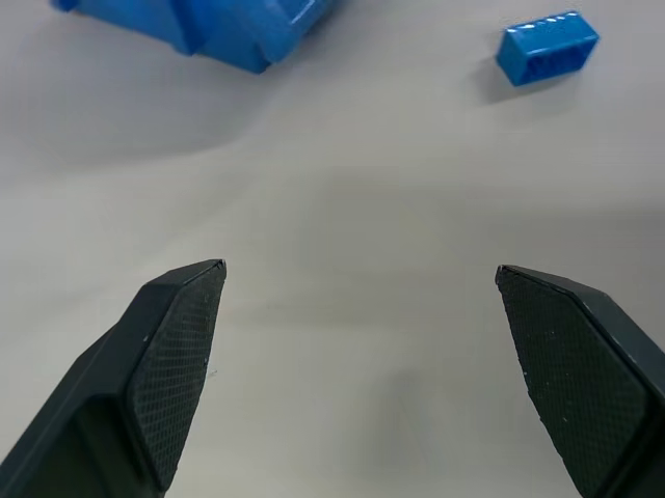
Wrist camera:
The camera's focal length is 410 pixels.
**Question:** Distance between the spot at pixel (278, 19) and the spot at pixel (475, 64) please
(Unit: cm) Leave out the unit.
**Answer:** 8.6

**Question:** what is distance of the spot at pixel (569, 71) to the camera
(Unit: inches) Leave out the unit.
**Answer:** 6.7

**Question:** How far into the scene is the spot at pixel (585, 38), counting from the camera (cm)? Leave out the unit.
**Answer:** 16.1

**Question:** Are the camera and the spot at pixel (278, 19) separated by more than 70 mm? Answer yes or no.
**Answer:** Yes.

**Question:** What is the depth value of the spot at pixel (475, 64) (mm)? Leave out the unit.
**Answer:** 177

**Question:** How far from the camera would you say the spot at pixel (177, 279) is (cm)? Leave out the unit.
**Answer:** 7.8

